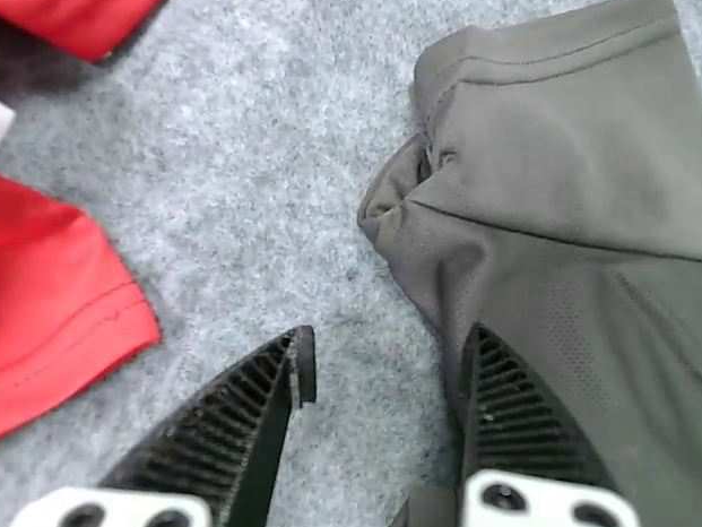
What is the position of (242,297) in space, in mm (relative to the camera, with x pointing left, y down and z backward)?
(32, 10, -149)

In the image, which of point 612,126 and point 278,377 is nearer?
point 278,377

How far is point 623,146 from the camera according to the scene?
6.05 inches

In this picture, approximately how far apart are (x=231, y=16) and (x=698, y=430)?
0.599 feet

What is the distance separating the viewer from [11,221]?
12.8 centimetres

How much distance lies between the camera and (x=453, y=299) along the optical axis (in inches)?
5.63

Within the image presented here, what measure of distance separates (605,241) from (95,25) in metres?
0.157

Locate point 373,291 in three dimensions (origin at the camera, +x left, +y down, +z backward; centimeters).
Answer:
(-0.7, 0.8, -15.5)

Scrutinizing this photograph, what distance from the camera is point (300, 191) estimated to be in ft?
0.505

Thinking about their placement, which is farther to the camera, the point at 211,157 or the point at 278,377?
the point at 211,157

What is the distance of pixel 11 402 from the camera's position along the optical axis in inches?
5.20

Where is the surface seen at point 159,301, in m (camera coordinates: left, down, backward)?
(0.054, 0.011, -0.145)

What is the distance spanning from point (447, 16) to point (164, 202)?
4.17 inches

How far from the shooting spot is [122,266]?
0.458ft

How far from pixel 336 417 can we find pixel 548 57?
122 mm

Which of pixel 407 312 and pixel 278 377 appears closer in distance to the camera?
pixel 278 377

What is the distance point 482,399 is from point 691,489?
0.098 m

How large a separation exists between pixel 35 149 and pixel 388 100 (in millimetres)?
104

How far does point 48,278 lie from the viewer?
5.39 inches

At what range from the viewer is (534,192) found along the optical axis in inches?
5.85

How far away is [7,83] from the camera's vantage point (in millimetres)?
143
